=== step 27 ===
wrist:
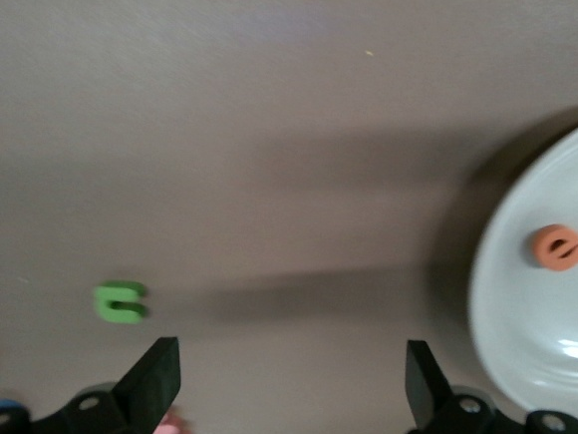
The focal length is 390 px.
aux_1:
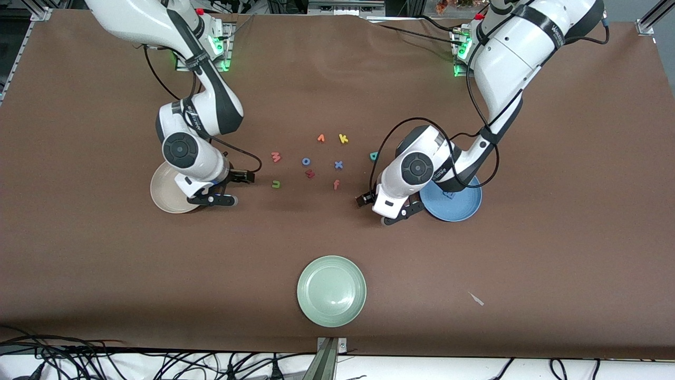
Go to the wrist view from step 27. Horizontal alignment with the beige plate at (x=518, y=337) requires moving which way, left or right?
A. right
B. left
A.
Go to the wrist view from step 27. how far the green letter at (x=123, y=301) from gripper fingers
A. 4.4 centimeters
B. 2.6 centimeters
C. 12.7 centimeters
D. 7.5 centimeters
C.
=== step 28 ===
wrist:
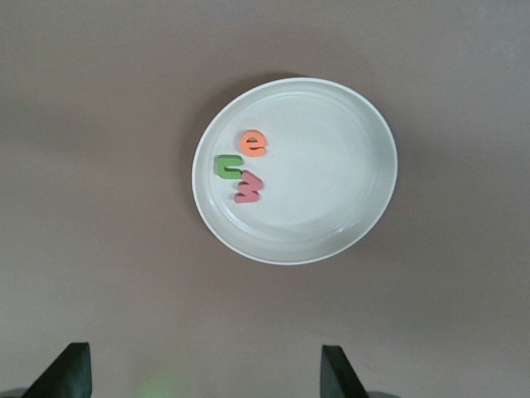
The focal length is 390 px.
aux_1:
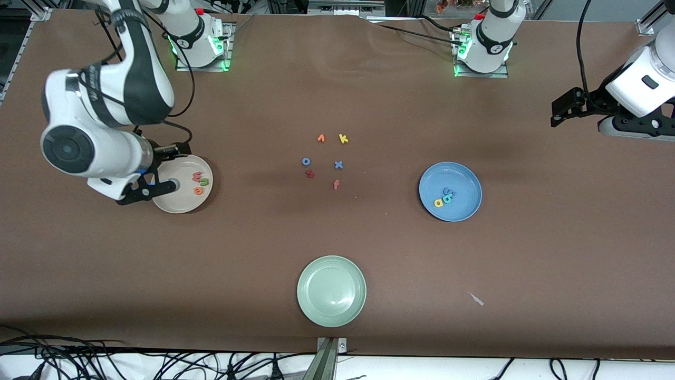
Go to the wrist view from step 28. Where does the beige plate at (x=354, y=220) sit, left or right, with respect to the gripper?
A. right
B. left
A.
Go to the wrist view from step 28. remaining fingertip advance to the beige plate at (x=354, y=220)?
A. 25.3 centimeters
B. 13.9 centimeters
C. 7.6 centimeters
A.
